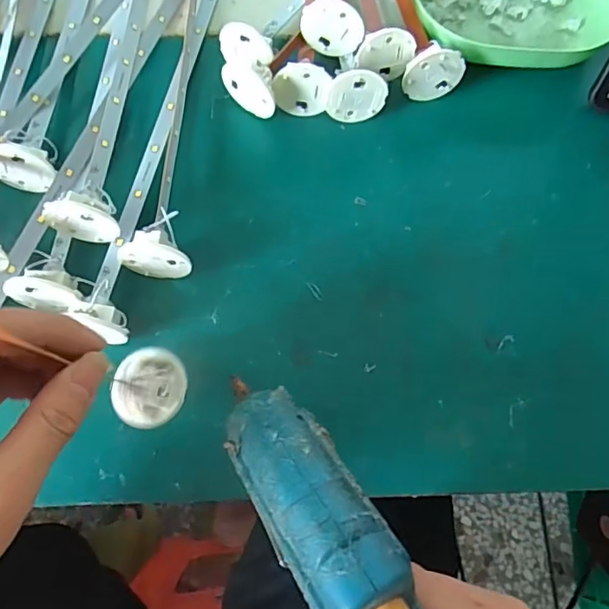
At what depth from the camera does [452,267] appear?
32.7 centimetres

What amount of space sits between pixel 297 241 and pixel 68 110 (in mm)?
181

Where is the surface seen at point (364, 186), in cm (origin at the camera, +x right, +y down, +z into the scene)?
(3.8, -7.5, 34.6)

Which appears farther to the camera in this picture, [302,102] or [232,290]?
[302,102]

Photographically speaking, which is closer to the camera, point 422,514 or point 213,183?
point 213,183

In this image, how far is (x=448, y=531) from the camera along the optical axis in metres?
0.477

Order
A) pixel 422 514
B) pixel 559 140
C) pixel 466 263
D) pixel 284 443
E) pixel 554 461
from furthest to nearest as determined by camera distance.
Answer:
pixel 422 514, pixel 559 140, pixel 466 263, pixel 554 461, pixel 284 443

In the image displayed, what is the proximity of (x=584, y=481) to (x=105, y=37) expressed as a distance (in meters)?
0.406

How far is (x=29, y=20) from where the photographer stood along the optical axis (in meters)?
0.370

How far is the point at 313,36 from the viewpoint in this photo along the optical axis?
0.350 metres

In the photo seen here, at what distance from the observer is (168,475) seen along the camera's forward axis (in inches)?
11.30

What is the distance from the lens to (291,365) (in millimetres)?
307

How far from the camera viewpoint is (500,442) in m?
0.296

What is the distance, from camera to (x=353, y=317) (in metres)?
0.316

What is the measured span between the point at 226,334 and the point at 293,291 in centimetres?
4.6

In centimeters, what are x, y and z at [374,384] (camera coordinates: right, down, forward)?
(3.9, 4.5, 30.6)

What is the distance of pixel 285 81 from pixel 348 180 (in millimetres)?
71

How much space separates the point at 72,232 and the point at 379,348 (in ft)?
0.604

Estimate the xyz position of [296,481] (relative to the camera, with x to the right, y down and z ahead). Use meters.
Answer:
(-0.003, 0.068, 0.211)

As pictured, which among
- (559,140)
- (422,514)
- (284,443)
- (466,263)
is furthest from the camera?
(422,514)

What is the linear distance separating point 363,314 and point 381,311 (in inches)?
0.42

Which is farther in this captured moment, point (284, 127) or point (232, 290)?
point (284, 127)

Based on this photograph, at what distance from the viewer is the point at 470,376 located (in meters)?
0.308
